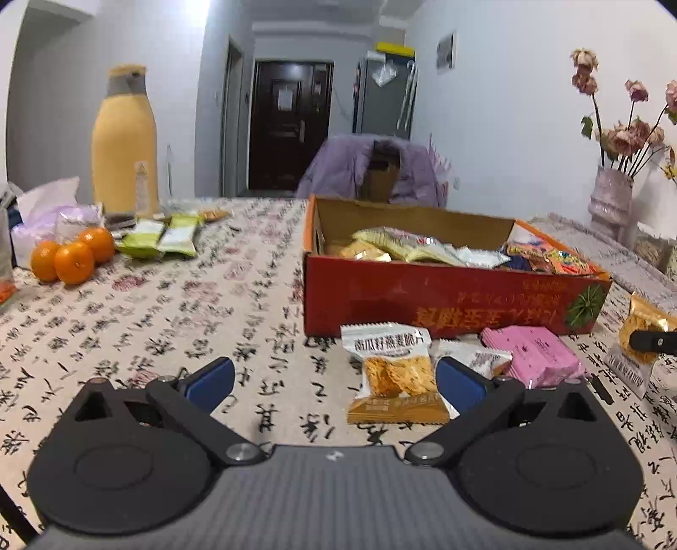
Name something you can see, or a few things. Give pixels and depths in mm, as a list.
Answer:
- purple coat [416, 171]: 1223 mm
- tall yellow bottle [125, 144]: 425 mm
- red cardboard box [444, 305]: 240 mm
- orange cracker packet [395, 375]: 185 mm
- pink packet [533, 355]: 203 mm
- white packet [477, 356]: 211 mm

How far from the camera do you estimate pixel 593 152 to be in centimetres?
76.4

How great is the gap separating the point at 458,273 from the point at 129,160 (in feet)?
1.801

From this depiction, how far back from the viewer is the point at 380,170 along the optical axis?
4.069ft

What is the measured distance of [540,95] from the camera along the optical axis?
987mm

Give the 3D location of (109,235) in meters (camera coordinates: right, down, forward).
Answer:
(-0.300, -0.063, 0.338)

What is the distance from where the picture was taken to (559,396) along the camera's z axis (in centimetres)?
7.1

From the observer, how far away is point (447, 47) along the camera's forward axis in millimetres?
1820

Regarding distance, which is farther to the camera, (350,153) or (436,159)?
(436,159)

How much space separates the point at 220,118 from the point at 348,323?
11.421 feet

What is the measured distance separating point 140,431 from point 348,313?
19.2cm

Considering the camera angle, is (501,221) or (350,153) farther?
(350,153)

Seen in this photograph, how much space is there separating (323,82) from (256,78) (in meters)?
1.021

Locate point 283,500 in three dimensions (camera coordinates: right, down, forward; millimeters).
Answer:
(-9, 38, 45)

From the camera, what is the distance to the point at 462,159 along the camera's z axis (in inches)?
71.74

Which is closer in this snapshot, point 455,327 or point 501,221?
point 455,327

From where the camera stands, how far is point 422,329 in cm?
22.2

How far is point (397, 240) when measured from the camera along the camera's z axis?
0.966 ft
